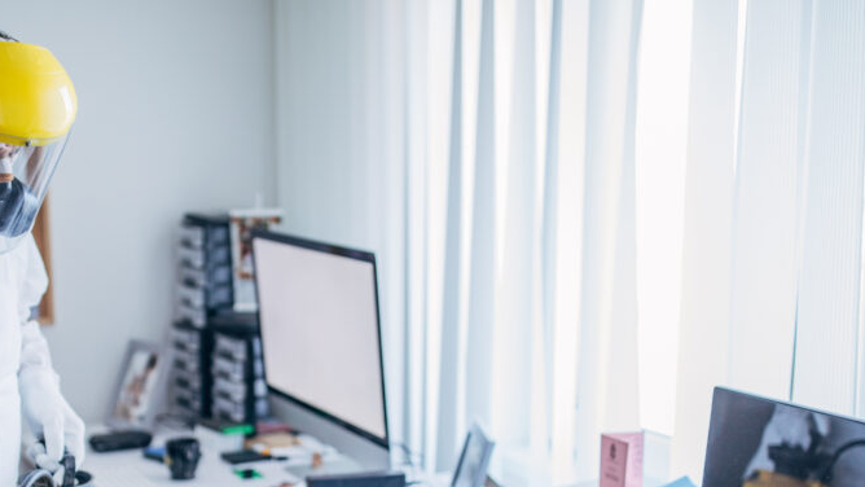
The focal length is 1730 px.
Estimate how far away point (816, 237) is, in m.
2.425
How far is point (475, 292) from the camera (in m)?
3.164
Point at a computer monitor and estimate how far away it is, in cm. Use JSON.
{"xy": [324, 343], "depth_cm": 320.0}
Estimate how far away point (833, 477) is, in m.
2.164
